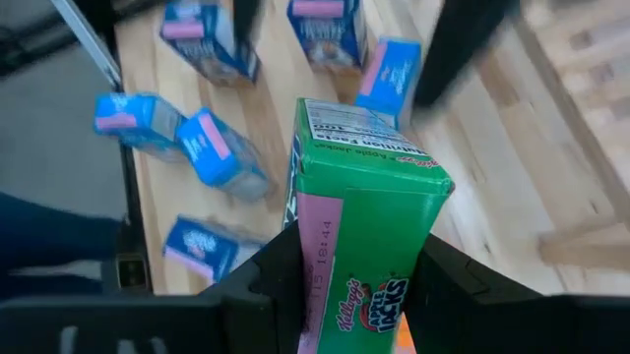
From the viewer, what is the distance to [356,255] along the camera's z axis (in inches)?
3.06

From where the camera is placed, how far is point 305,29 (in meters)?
0.351

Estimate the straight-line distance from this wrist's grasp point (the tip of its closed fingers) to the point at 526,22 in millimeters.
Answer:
226

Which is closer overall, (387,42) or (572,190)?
(387,42)

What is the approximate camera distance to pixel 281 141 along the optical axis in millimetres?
432

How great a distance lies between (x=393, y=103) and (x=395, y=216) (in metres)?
0.227

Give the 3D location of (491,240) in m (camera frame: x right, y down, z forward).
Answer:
(0.192, 0.069, 0.350)

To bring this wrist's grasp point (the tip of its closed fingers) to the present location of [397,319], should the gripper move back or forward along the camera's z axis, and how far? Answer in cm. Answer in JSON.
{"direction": "back", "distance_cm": 2.3}

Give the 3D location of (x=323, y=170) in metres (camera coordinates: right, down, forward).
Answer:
(0.001, -0.002, 0.070)

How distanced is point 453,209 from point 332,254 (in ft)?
1.071

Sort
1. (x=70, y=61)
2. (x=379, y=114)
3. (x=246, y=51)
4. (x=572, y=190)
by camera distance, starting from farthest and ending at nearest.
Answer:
(x=70, y=61), (x=246, y=51), (x=572, y=190), (x=379, y=114)

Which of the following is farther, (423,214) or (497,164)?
(497,164)

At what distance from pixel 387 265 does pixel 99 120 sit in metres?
0.381

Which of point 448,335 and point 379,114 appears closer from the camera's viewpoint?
point 448,335

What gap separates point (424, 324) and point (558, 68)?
223 millimetres

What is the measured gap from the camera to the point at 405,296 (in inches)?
3.29

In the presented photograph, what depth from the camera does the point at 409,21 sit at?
1.401 feet

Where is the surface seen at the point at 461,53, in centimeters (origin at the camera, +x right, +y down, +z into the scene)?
(4.0, -3.6, 9.0)

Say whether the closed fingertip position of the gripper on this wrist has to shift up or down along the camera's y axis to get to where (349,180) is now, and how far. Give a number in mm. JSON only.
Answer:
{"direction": "up", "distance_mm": 18}

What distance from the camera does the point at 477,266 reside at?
0.230ft

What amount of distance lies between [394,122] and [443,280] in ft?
0.789

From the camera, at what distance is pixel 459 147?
14.94 inches

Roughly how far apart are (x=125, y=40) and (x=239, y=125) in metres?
0.280

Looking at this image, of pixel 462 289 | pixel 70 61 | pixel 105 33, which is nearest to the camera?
pixel 462 289

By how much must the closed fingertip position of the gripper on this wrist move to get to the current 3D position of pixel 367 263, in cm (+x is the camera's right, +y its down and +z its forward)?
(0.2, 0.3, -3.0)

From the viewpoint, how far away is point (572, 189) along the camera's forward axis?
34.3 centimetres

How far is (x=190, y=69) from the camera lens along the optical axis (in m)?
0.491
